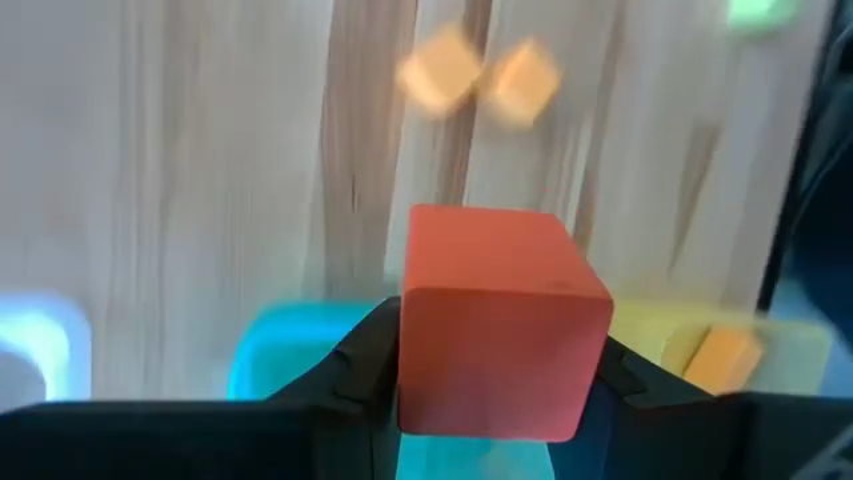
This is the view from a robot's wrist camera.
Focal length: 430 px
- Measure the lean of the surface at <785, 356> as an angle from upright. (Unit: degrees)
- 5°.
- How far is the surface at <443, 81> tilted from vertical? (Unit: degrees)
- 83°.
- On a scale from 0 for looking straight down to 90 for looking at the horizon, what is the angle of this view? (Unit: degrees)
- 24°.
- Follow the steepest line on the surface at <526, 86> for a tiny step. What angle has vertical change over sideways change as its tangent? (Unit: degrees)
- 2°.
